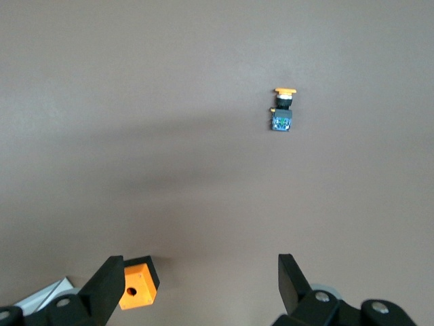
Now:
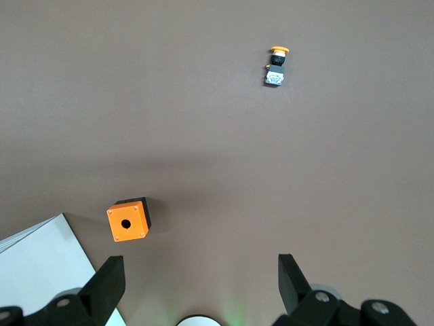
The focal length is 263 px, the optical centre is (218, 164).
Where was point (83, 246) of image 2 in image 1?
hidden
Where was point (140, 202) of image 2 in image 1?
[144, 266]
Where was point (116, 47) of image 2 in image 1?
[100, 103]
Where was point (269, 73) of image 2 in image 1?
[275, 118]
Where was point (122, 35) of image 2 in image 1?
[105, 89]
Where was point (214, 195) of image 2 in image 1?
[224, 248]
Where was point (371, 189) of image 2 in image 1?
[399, 230]
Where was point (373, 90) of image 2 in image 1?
[397, 124]
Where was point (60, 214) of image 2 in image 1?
[64, 278]
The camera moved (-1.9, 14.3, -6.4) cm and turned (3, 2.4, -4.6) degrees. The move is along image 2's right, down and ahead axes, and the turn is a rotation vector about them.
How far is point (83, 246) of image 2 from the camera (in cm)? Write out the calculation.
In image 1: hidden, so can't triangulate
Depth ≈ 66.2 cm
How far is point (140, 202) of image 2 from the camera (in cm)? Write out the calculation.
In image 1: (144, 266)
Lens distortion: small
Without the rotation = (144, 266) rotated by (-3, -2.4, 4.6) degrees = (121, 277)
Parallax in y = 277 - 202 = 75 px
Pixels from centre = 277 - 164 = 113 px
Depth = (focal length · move down - pixels from centre · move ahead) / parallax = (263 · 14.3 - 113 · (-6.4)) / 75 = (3760.9 - (-723.2)) / 75 = 4484.1 / 75 = 59.8 cm
